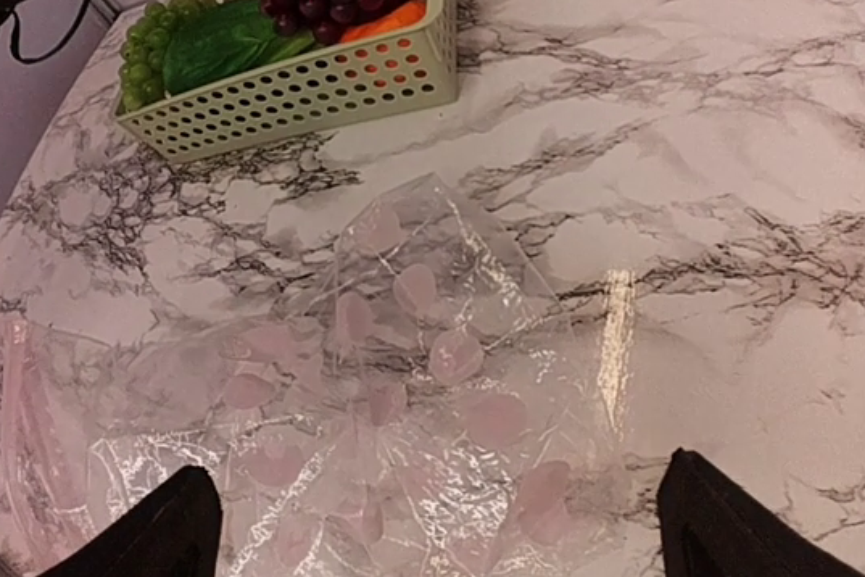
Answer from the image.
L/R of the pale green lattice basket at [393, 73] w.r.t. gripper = left
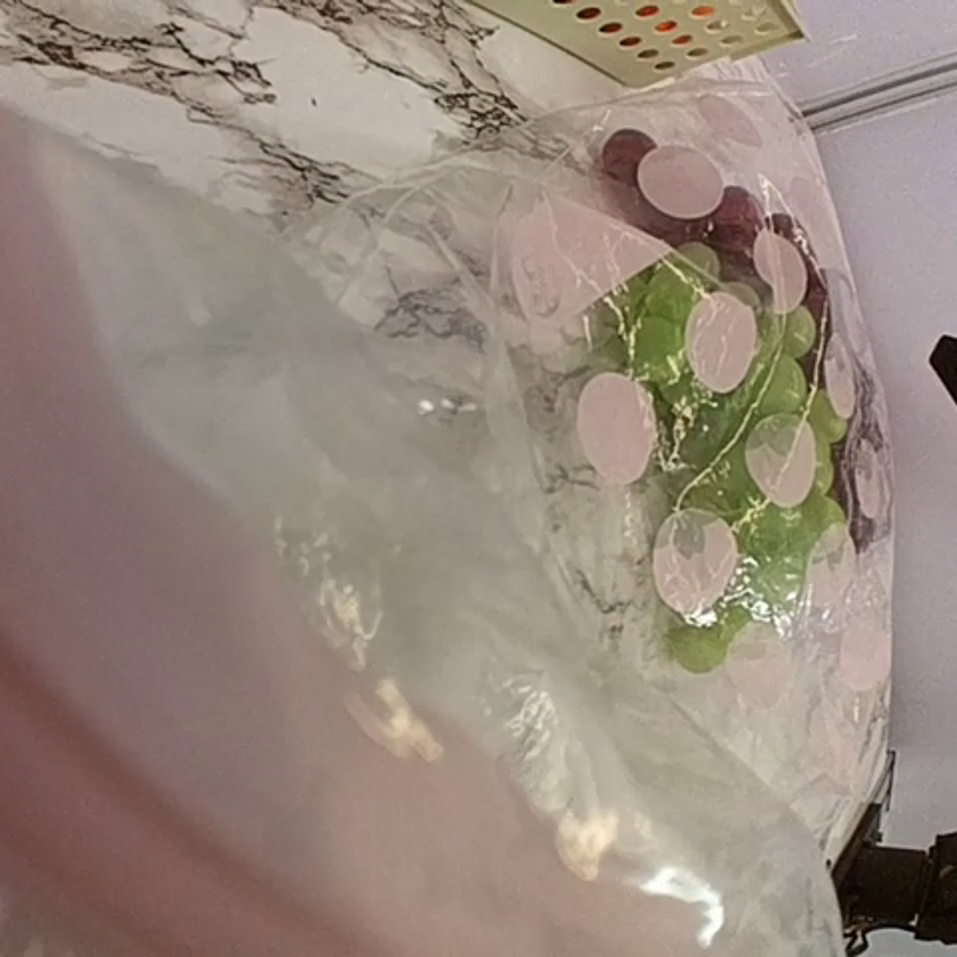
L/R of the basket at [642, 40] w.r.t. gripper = right
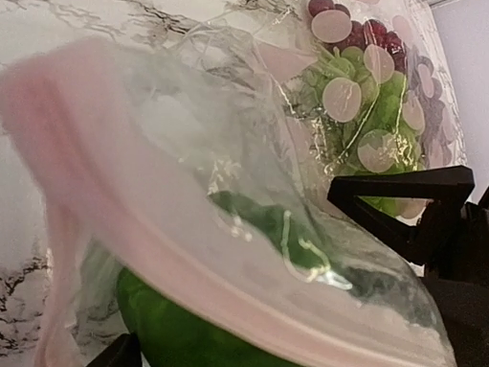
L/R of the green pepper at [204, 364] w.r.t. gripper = left
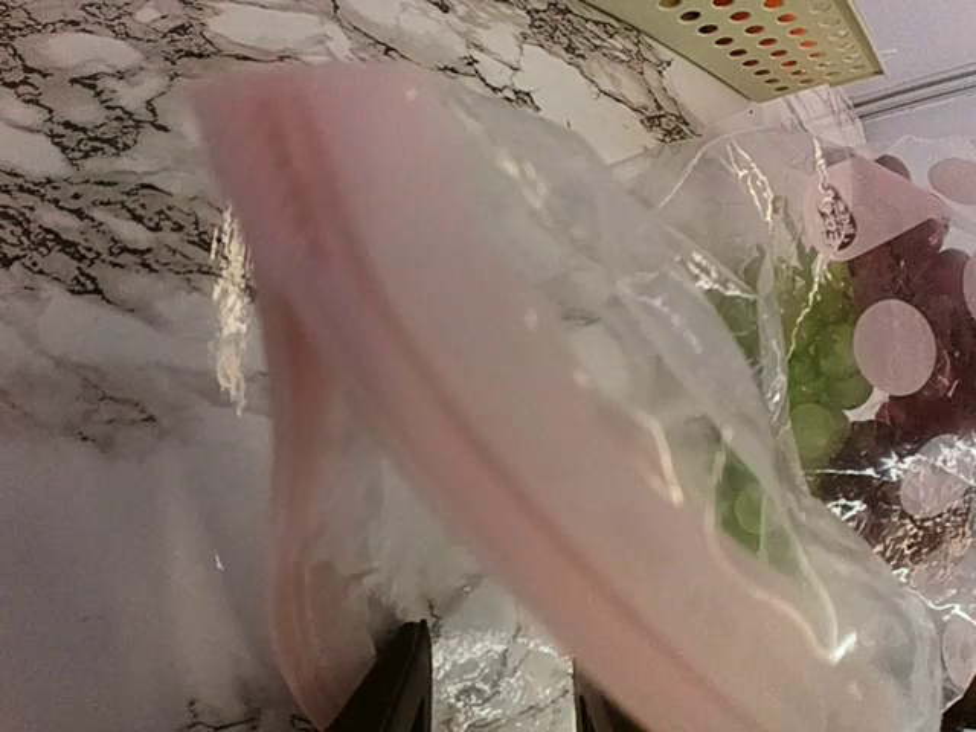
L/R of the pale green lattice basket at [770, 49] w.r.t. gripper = right
